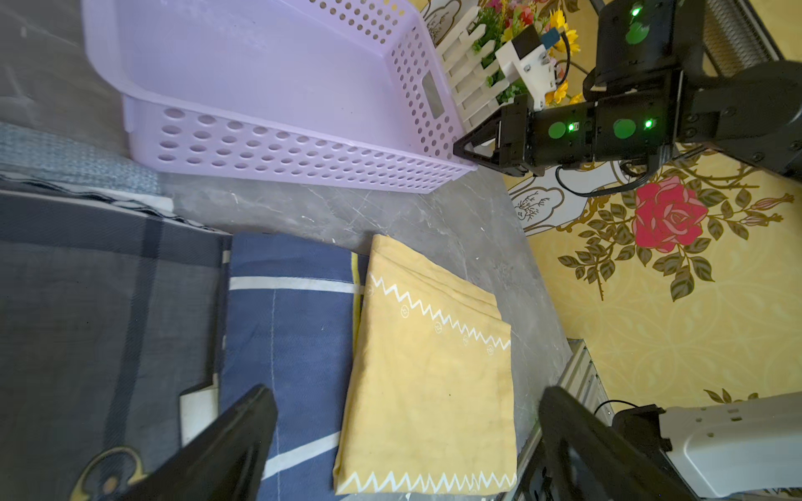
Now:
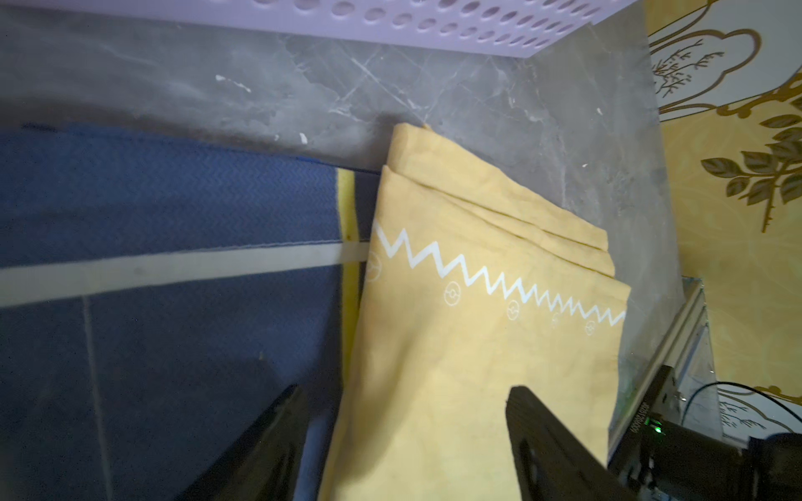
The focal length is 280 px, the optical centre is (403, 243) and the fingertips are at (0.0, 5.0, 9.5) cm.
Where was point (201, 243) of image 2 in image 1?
[307, 275]
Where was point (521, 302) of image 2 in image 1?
[442, 323]
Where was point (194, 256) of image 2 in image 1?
[305, 280]
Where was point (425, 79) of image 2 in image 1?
[385, 215]
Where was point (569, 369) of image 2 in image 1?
[481, 376]
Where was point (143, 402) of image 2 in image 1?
[285, 335]
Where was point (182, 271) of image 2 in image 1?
[302, 285]
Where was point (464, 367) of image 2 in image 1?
[414, 354]
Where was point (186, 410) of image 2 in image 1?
[297, 344]
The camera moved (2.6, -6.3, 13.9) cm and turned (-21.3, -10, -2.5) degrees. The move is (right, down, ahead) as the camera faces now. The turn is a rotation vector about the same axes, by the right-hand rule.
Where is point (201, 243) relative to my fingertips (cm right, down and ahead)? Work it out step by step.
Match in image 1: (307, 275)
Lens distortion: small
Without the rotation = (307, 275) rotated by (21.3, 10, 2.5) degrees = (359, 167)
Shift in x = 359 - 201 = 158 px
Pixels from centre = 359 - 403 = -44 px
Depth = (focal length * move right - pixels from centre * move ahead) / shift = (280 * 2.6 - (-44) * 13.9) / 158 = (728 - (-611.6)) / 158 = 1339.6 / 158 = 8.5 cm
Right of the camera = (x - centre x) * depth / focal length = (201 - 403) * 8.5 / 280 = -6.1 cm
Down from the camera = (y - centre y) * depth / focal length = (243 - 243) * 8.5 / 280 = 0.0 cm
Offset = (right, down, depth) - fingertips = (-6.1, 0.0, 8.5) - (0.0, 5.0, 9.5) = (-6.1, -5.0, -1.0) cm
Between the fingers? no
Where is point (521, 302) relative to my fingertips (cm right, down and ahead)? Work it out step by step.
Match in image 1: (442, 323)
Lens distortion: small
Without the rotation = (442, 323) rotated by (21.3, 10, 2.5) degrees = (490, 220)
Shift in y = 220 - 302 = -82 px
Pixels from centre = 220 - 243 = -23 px
Depth = (focal length * move down - pixels from centre * move ahead) / shift = (280 * (-6.3) - (-23) * 13.9) / (-82) = (-1764 - (-319.7)) / (-82) = -1444.3 / (-82) = 17.6 cm
Right of the camera ~ 7.5 cm
Down from the camera ~ 3.5 cm
Offset = (right, down, depth) - fingertips = (7.5, 3.5, 17.6) - (0.0, 5.0, 9.5) = (7.5, -1.5, 8.1) cm
Between the fingers? no
